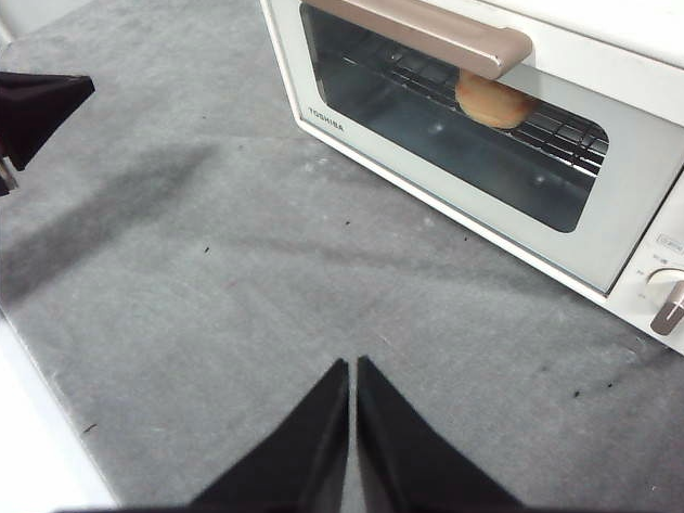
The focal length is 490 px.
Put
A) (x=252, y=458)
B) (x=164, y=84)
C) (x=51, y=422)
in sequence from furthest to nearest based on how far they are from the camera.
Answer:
(x=164, y=84) → (x=51, y=422) → (x=252, y=458)

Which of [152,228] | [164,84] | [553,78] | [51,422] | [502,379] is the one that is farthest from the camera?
[164,84]

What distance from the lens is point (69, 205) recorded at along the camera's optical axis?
475mm

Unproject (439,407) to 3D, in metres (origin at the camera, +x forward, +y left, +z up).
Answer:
(0.322, -0.064, -0.099)

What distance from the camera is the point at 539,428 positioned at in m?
0.306

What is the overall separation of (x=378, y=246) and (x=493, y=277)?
0.305 ft

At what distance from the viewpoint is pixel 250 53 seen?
0.575 metres

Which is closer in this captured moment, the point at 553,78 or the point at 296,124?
the point at 553,78

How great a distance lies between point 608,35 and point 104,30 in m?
0.651

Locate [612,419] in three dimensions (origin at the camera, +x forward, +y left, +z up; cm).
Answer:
(30.3, -16.9, -10.1)

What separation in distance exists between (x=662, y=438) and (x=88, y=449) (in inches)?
14.58

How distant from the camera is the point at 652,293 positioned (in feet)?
0.893

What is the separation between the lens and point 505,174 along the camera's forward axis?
39.8 centimetres

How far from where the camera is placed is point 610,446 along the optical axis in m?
0.294

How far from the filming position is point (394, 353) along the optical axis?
0.347 metres

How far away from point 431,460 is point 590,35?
198 millimetres

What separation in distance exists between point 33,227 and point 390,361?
14.20 inches

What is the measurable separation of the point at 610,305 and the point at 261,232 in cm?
27.1

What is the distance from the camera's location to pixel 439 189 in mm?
371

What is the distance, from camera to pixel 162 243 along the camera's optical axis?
433 millimetres

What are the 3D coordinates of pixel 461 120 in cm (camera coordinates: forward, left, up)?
(43.0, -10.5, 12.0)

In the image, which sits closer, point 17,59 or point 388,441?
point 388,441

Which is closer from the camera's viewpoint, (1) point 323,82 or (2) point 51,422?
(2) point 51,422
